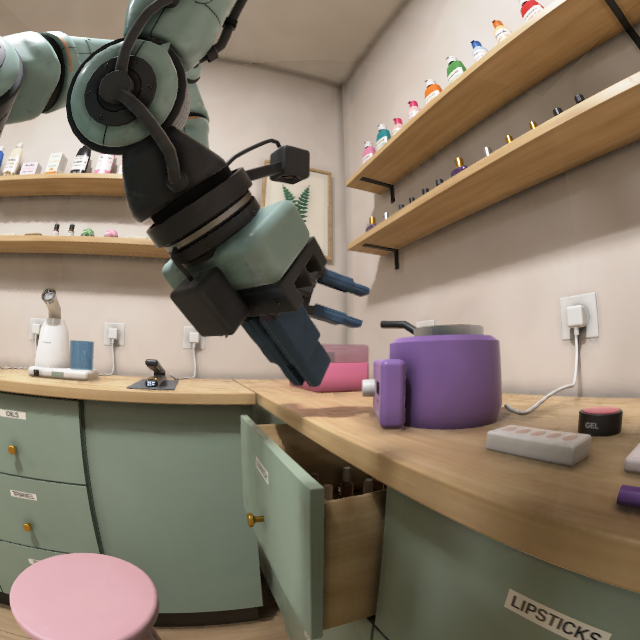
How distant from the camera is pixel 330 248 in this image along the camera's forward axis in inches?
55.00

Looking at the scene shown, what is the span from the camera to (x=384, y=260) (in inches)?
45.64

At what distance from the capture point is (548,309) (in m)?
0.561

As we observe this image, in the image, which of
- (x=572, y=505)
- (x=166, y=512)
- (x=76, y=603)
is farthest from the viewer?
(x=166, y=512)

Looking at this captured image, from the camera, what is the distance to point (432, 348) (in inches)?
14.59

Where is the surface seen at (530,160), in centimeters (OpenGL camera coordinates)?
(40.3, 30.5, -49.2)

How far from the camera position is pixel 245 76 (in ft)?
4.432

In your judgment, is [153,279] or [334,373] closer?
[334,373]

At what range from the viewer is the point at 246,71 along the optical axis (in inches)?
53.37

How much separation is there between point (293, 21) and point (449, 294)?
1434mm

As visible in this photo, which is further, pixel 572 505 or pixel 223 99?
pixel 223 99

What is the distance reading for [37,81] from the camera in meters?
0.152

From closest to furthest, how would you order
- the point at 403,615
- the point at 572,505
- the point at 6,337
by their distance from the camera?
the point at 572,505 → the point at 403,615 → the point at 6,337

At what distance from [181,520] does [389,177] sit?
4.015 feet

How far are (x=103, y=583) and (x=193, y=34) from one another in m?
0.757

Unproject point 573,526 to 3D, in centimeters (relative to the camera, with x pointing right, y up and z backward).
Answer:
(12.3, -10.0, -10.5)

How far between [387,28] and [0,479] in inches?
86.23

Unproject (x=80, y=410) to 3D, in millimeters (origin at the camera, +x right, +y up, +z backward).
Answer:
(-571, -216, -624)

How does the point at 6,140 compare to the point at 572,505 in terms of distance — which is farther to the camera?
the point at 6,140

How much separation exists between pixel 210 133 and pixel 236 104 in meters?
0.227

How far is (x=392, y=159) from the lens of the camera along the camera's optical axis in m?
0.942

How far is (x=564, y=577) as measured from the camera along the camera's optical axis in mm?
112

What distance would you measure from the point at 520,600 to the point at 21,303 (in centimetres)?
151.3
